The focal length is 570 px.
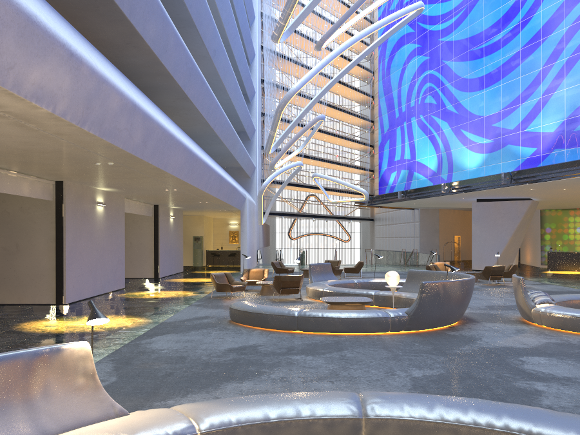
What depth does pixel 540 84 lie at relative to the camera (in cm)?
2573

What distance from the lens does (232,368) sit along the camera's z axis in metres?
7.85

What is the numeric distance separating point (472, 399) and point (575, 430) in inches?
36.0

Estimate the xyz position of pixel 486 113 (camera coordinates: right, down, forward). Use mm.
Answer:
(10005, -5311, 29459)

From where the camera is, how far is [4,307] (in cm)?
1521

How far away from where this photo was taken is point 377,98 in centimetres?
5923

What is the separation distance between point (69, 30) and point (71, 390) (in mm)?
5626

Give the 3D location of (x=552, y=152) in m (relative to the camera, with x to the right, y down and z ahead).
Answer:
(11.33, -2.80, 24.88)

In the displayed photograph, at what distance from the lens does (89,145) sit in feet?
33.0

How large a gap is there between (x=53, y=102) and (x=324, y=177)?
106 feet

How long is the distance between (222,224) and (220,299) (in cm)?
2666

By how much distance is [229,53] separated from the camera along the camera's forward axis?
101ft

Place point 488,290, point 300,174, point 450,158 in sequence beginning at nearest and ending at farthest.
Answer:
point 488,290 → point 450,158 → point 300,174

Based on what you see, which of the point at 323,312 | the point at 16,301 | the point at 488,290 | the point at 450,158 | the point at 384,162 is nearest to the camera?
the point at 323,312

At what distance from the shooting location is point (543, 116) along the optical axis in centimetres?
2548

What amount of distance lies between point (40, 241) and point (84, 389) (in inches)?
498

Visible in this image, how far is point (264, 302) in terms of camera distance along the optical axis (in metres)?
16.1

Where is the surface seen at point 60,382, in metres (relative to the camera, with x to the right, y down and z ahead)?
(-1.72, 1.24, 4.22)

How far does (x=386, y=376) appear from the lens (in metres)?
7.36

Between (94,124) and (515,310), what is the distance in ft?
35.5

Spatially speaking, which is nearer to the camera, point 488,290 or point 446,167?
point 488,290

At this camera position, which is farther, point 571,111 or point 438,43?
point 438,43
